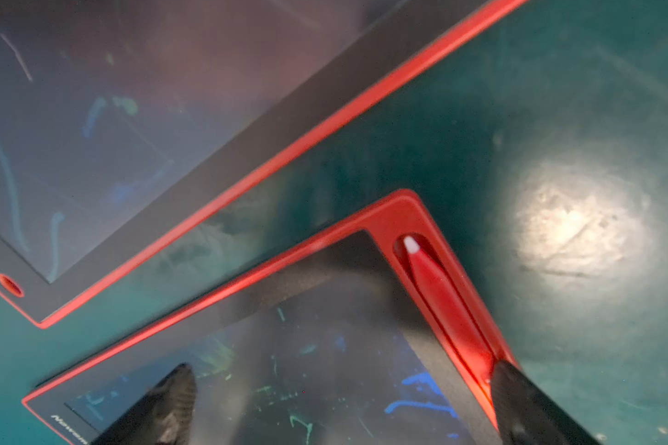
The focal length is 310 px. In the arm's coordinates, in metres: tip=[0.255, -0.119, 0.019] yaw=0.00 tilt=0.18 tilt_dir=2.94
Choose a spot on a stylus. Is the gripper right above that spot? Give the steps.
Stylus: at (442, 304)
Spot straight below the gripper: (347, 350)
Gap right in the image ≈ 0.027 m
Gap up in the image ≈ 0.022 m
Image right, in the arm's axes = (cos(yaw), sin(yaw)) = (cos(0.00), sin(0.00)) = (1.000, 0.000)
Image up, in the arm's axes = (-sin(yaw), cos(yaw)) = (0.000, 1.000)
Move = gap right × image right + gap up × image up = 0.027 × (1.000, 0.000) + 0.022 × (0.000, 1.000) = (0.027, 0.022) m
New position = tip + move = (0.255, -0.119) + (0.027, 0.022) = (0.282, -0.097) m
Length of the move = √(0.027² + 0.022²) = 0.035 m
Lined up (within 0.02 m)? 0.035 ≥ 0.02, so no
